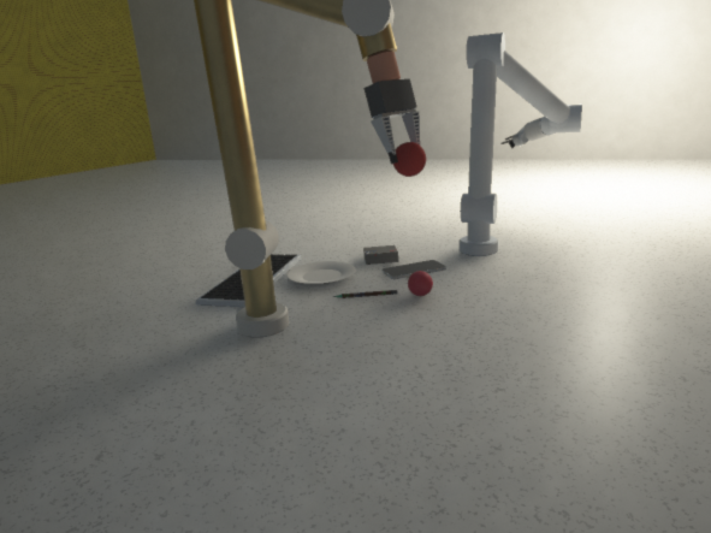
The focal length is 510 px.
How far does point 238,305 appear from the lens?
45.34 inches

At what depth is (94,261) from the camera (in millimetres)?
1590

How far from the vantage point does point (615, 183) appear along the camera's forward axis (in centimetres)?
227.5

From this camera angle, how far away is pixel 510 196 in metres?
2.14

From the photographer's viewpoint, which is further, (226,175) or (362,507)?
(226,175)

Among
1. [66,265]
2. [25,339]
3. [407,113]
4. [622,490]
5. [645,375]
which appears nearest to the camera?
[622,490]

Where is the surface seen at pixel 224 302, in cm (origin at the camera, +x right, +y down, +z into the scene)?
(-29.8, 8.2, 115.9)

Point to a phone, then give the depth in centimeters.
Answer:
(410, 267), 131.6 centimeters

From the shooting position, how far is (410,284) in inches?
44.35

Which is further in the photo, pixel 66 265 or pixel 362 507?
pixel 66 265

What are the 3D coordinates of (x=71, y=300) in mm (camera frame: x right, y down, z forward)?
(-705, 84, 1268)

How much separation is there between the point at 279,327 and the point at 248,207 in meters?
0.24

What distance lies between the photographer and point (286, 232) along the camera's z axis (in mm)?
1788

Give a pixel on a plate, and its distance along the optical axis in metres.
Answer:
(321, 272), 1.337 metres

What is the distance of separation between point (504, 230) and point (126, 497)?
4.373ft

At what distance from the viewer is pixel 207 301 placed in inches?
46.04

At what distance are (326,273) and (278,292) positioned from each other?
0.16 m

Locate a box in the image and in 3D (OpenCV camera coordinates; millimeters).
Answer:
[380, 254], at (68, -32, 1383)

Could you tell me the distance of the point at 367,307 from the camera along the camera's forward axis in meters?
1.11

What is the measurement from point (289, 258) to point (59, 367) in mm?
650
